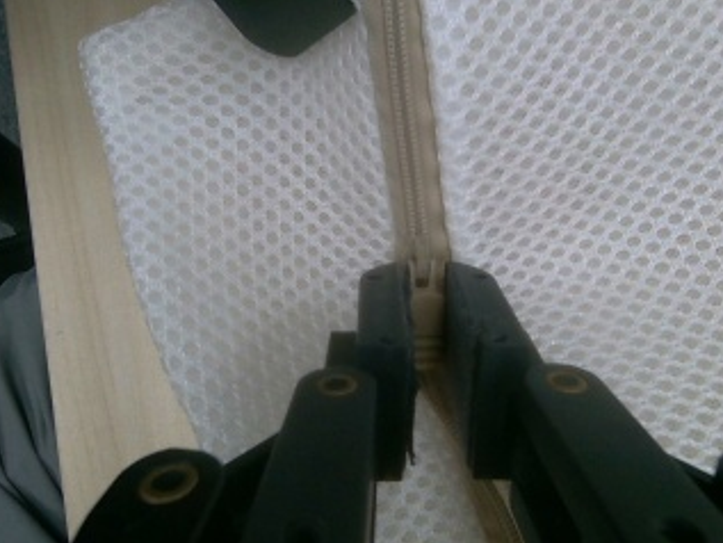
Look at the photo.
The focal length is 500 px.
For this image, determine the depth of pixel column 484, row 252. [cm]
about 10.5 cm

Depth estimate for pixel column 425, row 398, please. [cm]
about 9.5 cm

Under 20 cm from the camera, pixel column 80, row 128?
yes

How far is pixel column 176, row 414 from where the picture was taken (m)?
about 0.128 m

